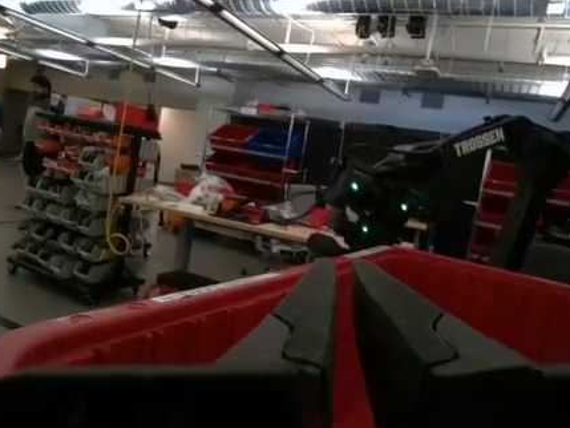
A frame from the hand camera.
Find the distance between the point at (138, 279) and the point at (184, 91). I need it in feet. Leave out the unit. 8.7
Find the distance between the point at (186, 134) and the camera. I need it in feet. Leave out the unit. 16.3
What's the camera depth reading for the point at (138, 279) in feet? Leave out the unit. 10.4
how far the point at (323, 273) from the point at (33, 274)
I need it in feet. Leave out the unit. 12.0
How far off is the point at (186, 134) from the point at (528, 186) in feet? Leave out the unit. 15.1
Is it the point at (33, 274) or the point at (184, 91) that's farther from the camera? point at (184, 91)
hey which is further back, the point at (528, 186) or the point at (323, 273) point at (528, 186)
